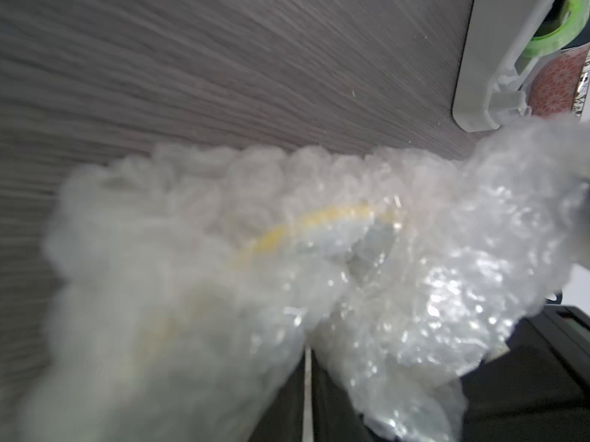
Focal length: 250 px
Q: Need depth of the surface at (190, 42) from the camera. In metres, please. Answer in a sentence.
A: I'd estimate 0.073 m.
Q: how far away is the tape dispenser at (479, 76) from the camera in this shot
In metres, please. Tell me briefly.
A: 0.183 m, roughly.
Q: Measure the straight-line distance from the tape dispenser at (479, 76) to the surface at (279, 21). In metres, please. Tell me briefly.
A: Roughly 0.178 m.
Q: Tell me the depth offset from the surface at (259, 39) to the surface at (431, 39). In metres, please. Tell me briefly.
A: By about 0.071 m.
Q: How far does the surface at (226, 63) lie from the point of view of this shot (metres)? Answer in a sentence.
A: It's about 0.080 m away.
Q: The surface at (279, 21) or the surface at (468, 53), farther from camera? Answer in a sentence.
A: The surface at (468, 53) is the farther one.
